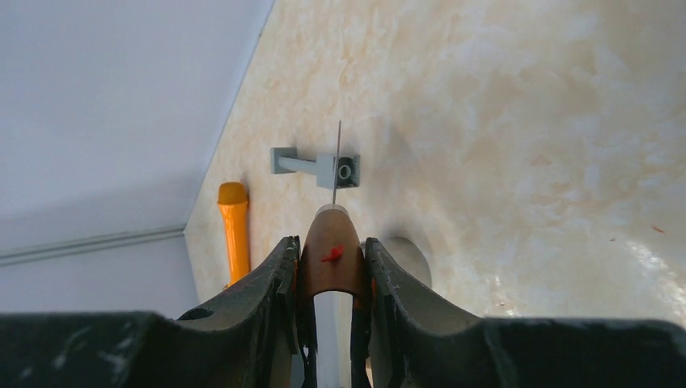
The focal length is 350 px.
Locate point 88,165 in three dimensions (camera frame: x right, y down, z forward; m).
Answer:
(-0.480, -0.059, 0.652)

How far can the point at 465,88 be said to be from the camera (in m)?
0.242

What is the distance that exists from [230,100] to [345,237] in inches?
21.58

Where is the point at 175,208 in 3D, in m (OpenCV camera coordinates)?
(-0.453, 0.034, 0.942)

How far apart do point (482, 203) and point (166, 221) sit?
967 mm

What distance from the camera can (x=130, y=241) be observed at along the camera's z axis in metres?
0.997

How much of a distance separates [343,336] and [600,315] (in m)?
0.166

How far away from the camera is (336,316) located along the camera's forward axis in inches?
4.07

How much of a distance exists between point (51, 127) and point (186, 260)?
0.607 meters

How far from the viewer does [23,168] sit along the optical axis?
23.63 inches

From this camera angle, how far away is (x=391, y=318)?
6.8cm

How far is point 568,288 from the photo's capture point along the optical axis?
0.200 m

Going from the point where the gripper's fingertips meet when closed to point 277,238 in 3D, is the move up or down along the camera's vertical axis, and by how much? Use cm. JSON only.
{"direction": "down", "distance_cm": 4.0}

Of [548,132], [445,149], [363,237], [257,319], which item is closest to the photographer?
[257,319]

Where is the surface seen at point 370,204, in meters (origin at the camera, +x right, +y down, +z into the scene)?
(0.026, 0.008, 0.335)

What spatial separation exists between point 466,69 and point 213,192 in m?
0.639

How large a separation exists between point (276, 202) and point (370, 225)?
20.9 cm

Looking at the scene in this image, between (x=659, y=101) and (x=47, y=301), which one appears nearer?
(x=659, y=101)

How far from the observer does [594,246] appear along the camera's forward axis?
0.614 feet

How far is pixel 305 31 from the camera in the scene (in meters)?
0.398

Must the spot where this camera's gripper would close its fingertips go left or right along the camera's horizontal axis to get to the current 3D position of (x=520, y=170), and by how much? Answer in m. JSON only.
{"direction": "right", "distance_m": 0.114}

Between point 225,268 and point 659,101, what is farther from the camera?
point 225,268

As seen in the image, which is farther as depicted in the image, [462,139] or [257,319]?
[462,139]

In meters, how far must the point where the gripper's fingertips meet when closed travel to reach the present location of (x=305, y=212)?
0.294

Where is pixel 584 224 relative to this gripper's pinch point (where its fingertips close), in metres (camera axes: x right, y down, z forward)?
(0.137, -0.005, 0.041)

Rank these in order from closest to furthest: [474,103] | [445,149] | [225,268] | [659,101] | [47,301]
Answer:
[659,101]
[474,103]
[445,149]
[225,268]
[47,301]

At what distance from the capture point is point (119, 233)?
96.0 centimetres
